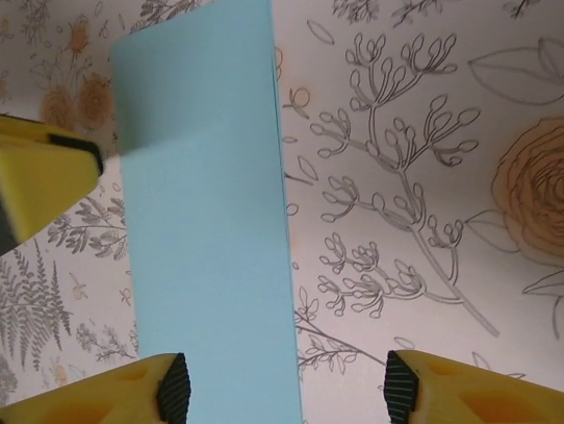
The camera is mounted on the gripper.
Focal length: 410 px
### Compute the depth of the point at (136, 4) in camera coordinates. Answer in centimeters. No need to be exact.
19 cm or so.

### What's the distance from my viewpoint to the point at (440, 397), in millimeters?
Maybe 67 mm.

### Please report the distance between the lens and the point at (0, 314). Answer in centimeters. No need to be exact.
Roughly 32 cm from the viewpoint.

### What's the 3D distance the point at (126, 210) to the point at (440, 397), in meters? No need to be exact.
Approximately 0.19 m.

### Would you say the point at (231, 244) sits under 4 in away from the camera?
No

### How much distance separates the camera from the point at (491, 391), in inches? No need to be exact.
3 in from the camera.

